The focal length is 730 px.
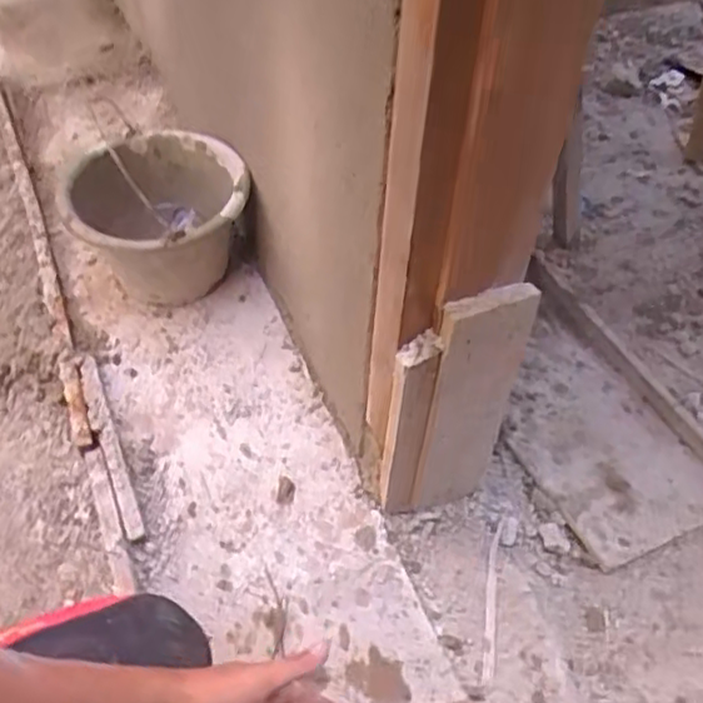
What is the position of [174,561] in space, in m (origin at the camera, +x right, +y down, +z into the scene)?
(-0.199, 0.235, 0.815)

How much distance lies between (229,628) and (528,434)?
0.488 metres

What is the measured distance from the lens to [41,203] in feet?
4.063

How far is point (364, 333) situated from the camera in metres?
0.763

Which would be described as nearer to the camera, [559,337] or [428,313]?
[428,313]

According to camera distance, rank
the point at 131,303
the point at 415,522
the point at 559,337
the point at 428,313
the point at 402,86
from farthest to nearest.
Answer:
the point at 559,337, the point at 131,303, the point at 415,522, the point at 428,313, the point at 402,86

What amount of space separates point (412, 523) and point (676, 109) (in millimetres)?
1392

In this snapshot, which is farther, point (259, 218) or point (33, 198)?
point (33, 198)

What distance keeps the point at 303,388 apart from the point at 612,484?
0.444 metres

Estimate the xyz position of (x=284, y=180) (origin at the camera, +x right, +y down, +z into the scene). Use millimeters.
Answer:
(-83, -212, 900)

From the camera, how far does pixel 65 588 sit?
81.3cm

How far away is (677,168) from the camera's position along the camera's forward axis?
1534 mm

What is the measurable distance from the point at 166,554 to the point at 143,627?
0.675 feet

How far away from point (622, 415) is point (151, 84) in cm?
109.3

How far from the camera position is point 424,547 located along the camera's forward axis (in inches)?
33.77

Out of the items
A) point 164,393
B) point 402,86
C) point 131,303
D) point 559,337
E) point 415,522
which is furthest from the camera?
point 559,337

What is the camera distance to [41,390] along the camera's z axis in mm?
963

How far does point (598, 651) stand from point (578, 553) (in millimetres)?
119

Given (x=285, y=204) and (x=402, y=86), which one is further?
(x=285, y=204)

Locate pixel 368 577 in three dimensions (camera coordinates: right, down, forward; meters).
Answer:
(0.019, 0.255, 0.819)

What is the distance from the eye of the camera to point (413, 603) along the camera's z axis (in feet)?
2.669

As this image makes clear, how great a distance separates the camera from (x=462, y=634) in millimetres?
800

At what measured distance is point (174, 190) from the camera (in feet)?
3.632
